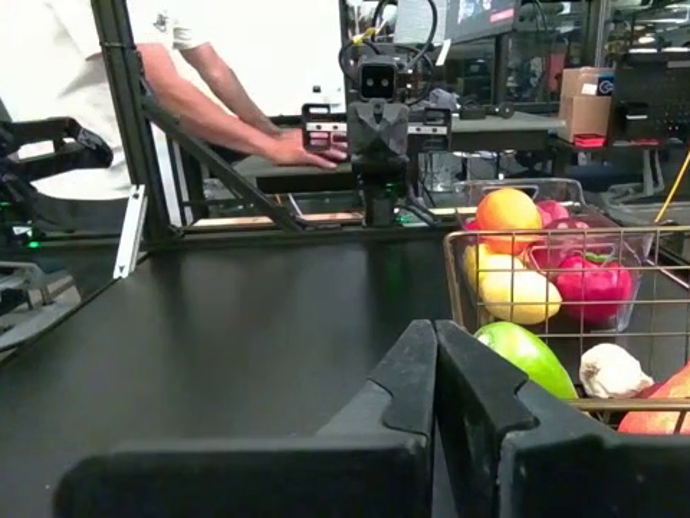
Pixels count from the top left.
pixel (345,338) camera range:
47.2 cm
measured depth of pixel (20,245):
83.9 cm
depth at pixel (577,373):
37.6 cm
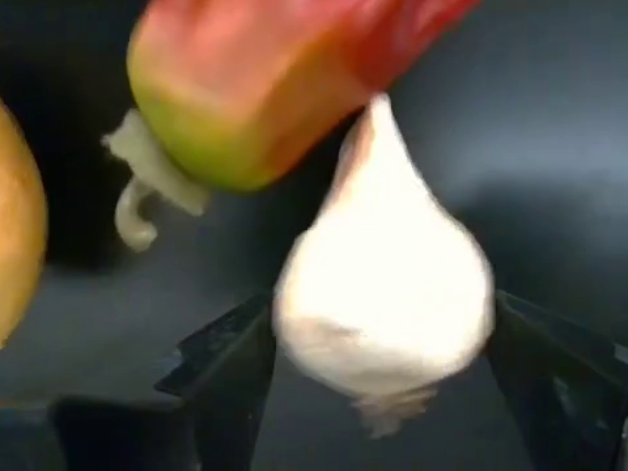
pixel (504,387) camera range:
9.1 cm
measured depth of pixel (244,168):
9.4 cm
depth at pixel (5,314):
9.7 cm
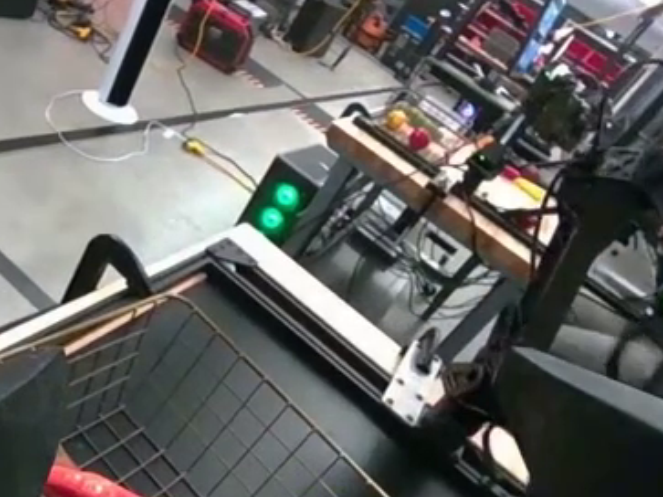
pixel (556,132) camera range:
161.0 cm
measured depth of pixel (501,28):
352.0 cm
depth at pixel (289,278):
86.1 cm
